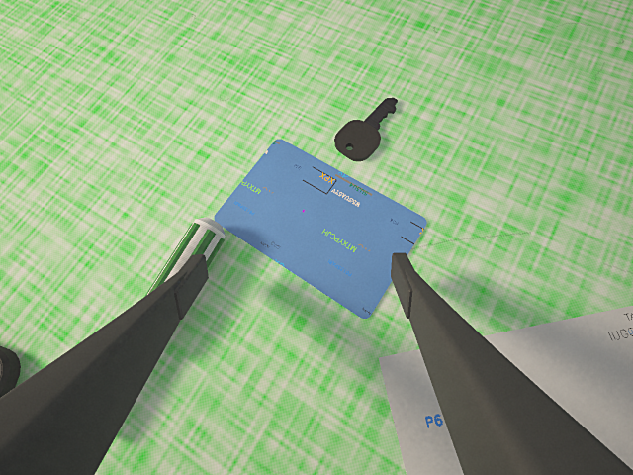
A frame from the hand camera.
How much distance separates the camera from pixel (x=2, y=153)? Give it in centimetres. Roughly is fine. 19
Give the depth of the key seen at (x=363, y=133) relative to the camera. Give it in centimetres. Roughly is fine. 17
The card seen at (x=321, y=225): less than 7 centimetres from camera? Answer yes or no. no
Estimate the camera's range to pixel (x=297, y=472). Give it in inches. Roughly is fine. 5
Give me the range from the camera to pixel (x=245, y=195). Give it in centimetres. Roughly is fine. 17
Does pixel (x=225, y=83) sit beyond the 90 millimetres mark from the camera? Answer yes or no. yes
